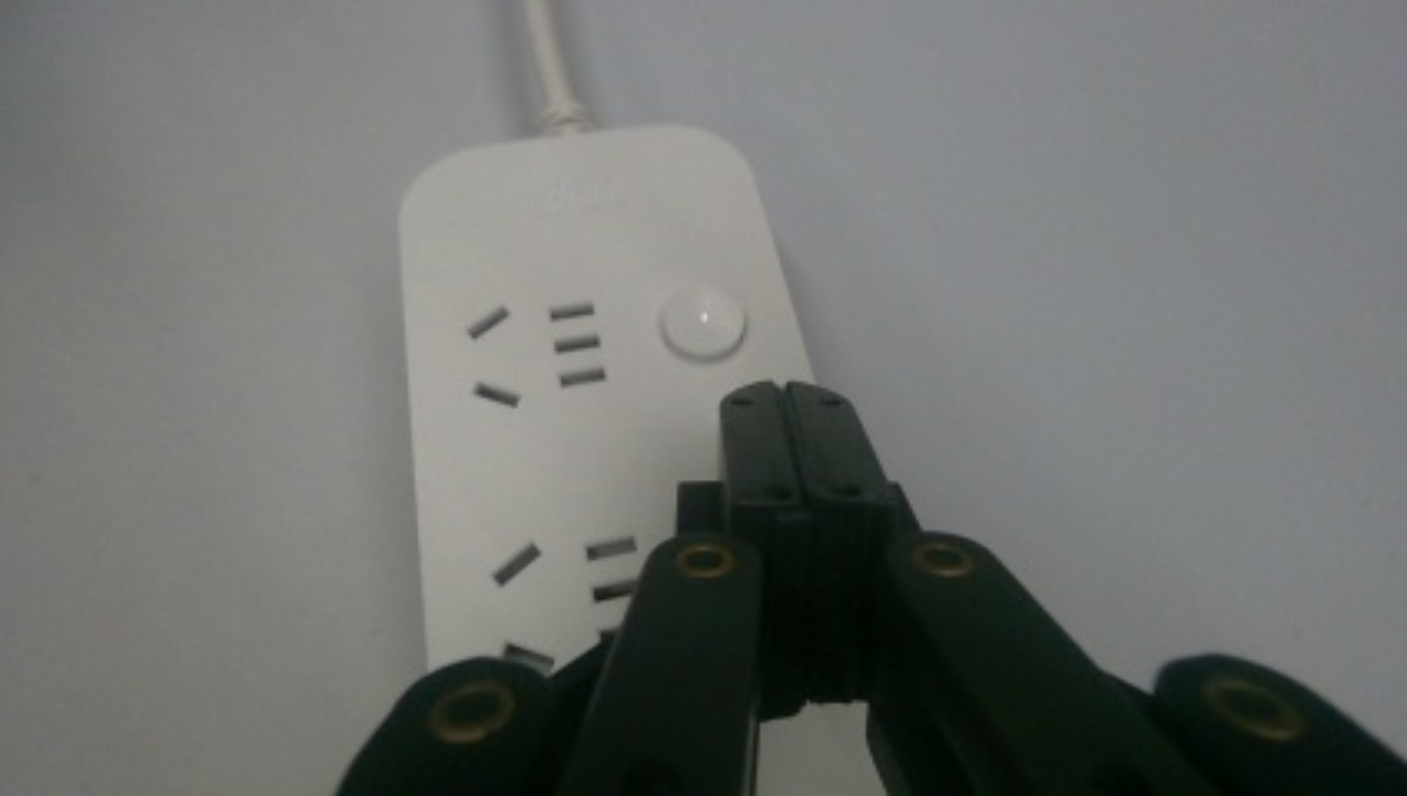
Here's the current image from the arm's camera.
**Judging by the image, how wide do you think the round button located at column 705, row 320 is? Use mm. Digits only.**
14

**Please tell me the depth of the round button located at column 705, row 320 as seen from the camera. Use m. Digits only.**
0.124

